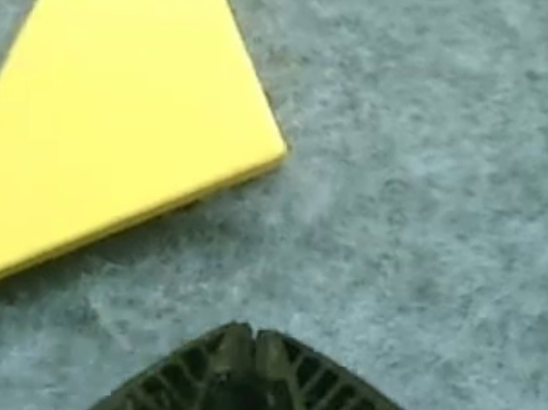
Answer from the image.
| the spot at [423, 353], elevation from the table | 0.0 cm |
